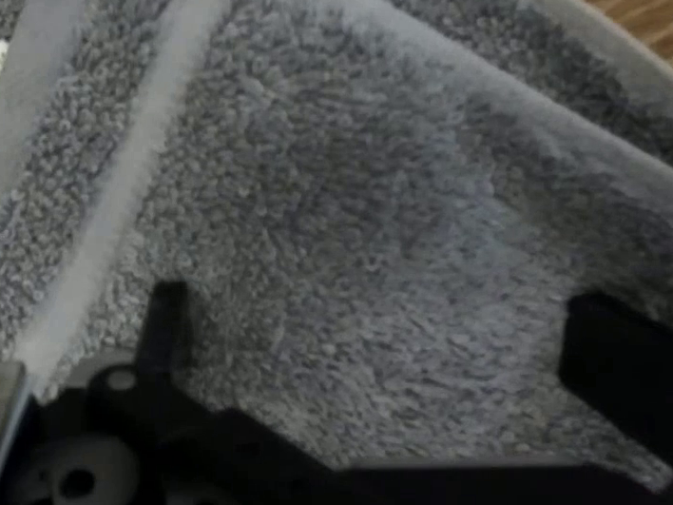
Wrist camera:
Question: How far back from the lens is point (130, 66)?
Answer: Approx. 14.5cm

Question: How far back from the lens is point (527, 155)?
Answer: Approx. 14.5cm

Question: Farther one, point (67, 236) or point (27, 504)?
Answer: Point (67, 236)

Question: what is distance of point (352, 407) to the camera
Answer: Approx. 15.8cm

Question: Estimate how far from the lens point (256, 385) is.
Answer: Approx. 15.7cm

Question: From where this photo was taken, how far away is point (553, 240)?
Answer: Approx. 15.1cm

